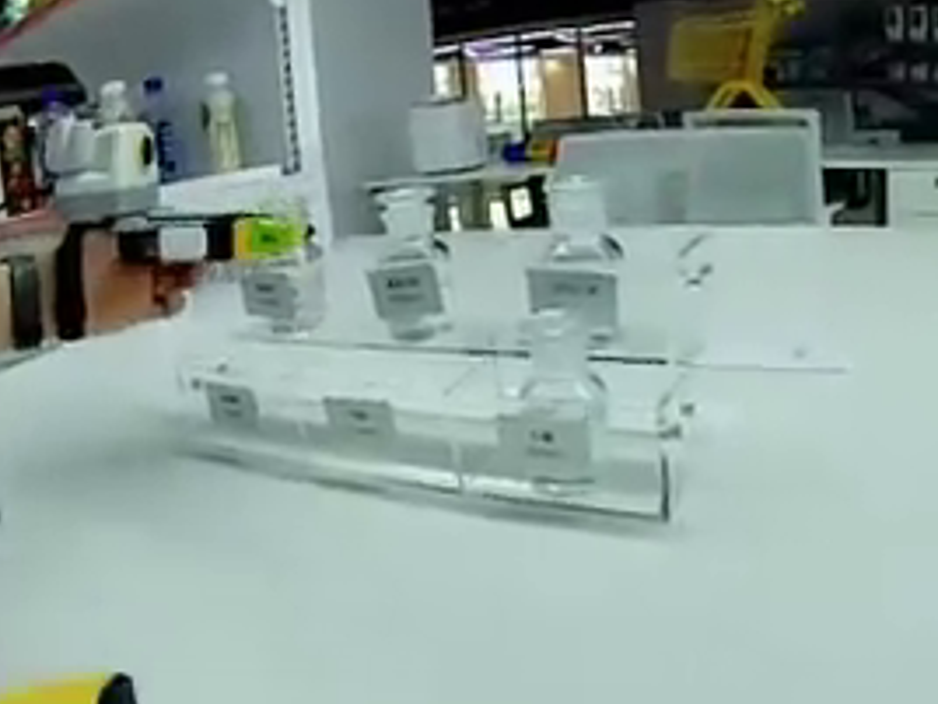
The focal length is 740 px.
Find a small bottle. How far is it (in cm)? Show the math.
Location: (411, 267)
Opposite edges: (407, 187), (407, 341)
Size in the image = 341 - 187 = 154 px
True size: about 9.4 cm
Depth = focal length * true size / size in the image = 740 * 9.4 / 154 = 45.2 cm
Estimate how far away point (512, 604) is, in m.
0.300
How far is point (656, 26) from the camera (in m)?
4.987
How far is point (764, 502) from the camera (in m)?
0.360
